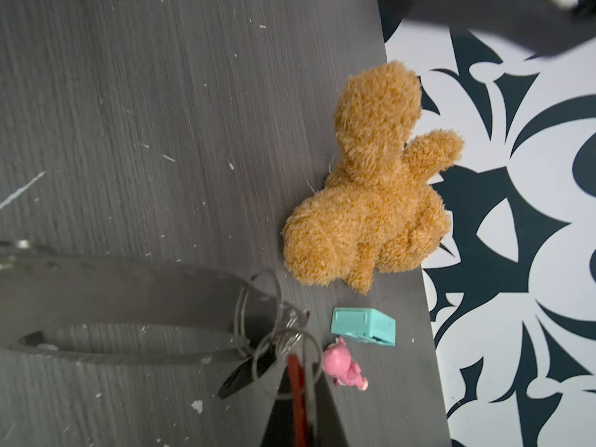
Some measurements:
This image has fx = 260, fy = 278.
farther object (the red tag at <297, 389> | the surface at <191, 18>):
The surface at <191, 18>
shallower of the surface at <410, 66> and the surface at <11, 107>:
The surface at <11, 107>
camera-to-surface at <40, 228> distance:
16 centimetres
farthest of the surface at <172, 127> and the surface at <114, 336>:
The surface at <172, 127>
